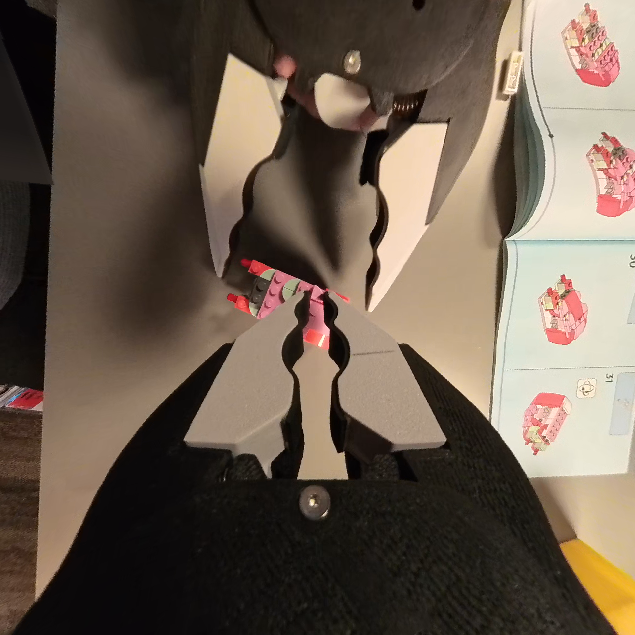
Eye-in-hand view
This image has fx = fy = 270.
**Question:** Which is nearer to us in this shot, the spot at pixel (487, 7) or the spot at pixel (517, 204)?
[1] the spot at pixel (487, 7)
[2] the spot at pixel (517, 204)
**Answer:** 1

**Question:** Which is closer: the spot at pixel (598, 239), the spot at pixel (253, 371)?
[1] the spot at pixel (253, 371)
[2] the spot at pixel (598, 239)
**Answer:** 1

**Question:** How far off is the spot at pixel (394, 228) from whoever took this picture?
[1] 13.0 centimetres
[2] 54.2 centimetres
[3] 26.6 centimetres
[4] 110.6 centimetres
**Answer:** 1

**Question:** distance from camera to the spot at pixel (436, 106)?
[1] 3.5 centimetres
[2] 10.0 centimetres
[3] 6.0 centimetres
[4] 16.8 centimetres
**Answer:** 2

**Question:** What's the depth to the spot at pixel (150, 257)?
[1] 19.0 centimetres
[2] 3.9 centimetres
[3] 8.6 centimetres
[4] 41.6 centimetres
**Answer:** 1

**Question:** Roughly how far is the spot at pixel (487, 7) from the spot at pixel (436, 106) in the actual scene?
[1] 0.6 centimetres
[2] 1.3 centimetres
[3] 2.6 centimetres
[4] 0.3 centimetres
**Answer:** 3

